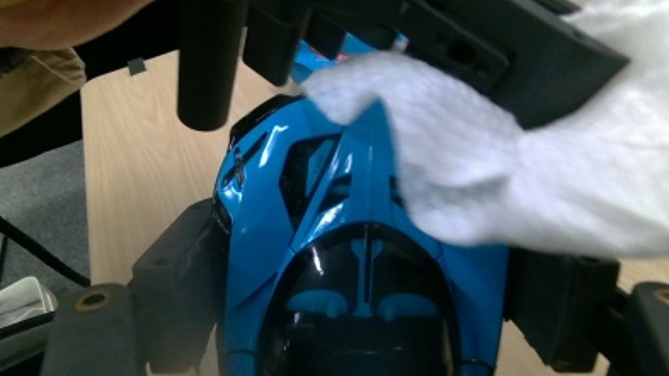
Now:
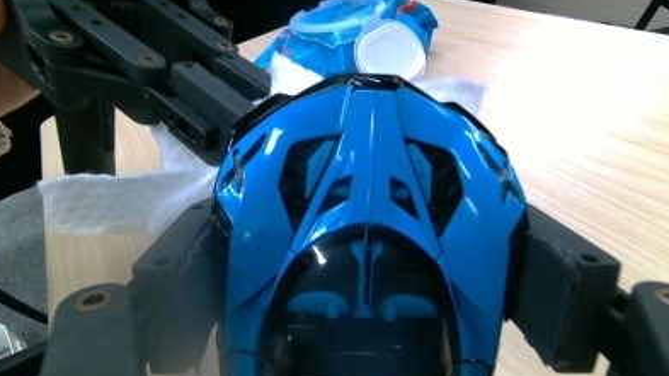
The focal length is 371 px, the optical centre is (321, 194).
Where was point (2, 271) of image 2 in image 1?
[35, 226]
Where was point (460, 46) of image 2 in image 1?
hidden
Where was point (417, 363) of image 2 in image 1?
moved
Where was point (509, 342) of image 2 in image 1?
hidden
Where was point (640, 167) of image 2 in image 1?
out of view
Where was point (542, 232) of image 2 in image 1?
on the gripper
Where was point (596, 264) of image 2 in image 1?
on the gripper
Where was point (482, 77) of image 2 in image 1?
hidden
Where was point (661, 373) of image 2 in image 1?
on the gripper
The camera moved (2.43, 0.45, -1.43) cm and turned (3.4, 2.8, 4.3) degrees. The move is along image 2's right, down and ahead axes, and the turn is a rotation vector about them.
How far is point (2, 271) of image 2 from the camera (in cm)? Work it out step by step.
In image 1: (35, 226)
Lens distortion: small
Corrected for the turn = (35, 226) rotated by (-3.4, -2.8, -4.3) degrees = (6, 273)
Disparity in x = 6 - 2 = 4 px, too small to triangulate
Depth by eye ≈ 116.1 cm
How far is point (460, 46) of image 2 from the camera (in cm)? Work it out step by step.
In image 1: hidden, so can't triangulate
Depth by eye ≈ 43.4 cm
